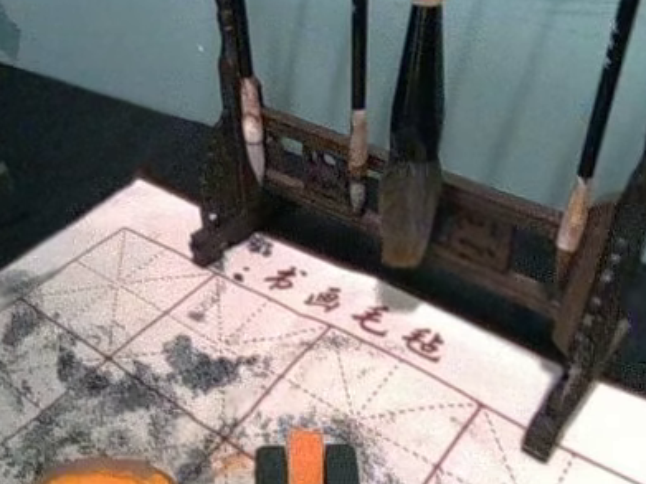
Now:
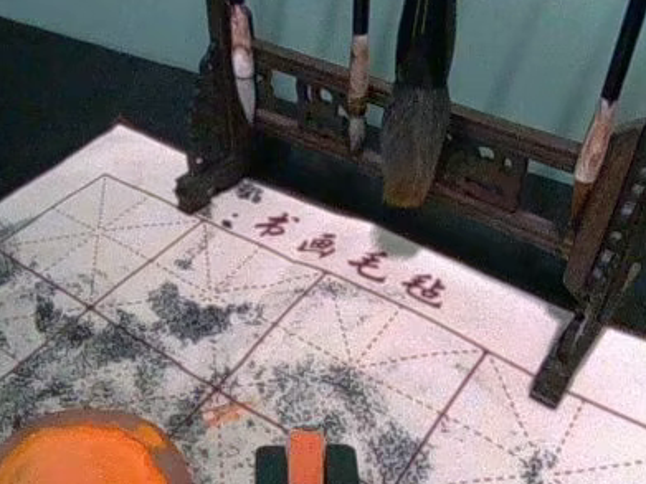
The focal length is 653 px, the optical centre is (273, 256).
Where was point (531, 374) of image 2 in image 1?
[523, 427]
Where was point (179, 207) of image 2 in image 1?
[193, 260]
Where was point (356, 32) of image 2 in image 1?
[354, 106]
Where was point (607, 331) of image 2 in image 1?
[598, 385]
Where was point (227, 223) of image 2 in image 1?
[238, 277]
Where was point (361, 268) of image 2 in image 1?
[363, 322]
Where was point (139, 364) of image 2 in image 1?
[153, 413]
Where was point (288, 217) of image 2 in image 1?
[296, 271]
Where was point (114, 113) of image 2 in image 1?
[134, 167]
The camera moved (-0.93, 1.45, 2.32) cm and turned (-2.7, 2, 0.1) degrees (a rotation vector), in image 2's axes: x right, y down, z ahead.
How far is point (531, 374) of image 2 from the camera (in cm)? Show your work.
Match in image 1: (523, 427)
Lens distortion: small
Corrected for the turn = (523, 427) rotated by (2.7, -2, -0.1) degrees = (495, 392)
Parallax in x = 495 - 531 = -36 px
Pixels from centre = 495 - 273 = 222 px
Depth = (focal length × move right - pixels from centre × move ahead) / parallax = (653 × (-0.93) - 222 × 2.32) / (-36) = (-607.29 - 515.04) / (-36) = -1122.33 / (-36) = 31.2 cm
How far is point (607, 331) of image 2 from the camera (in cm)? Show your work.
Match in image 1: (598, 385)
Lens distortion: small
Corrected for the turn = (598, 385) rotated by (2.7, -2, -0.1) degrees = (568, 351)
Parallax in x = 568 - 607 = -39 px
Pixels from centre = 568 - 273 = 295 px
Depth = (focal length × move right - pixels from centre × move ahead) / parallax = (653 × (-0.93) - 295 × 2.32) / (-39) = (-607.29 - 684.4) / (-39) = -1291.69 / (-39) = 33.1 cm
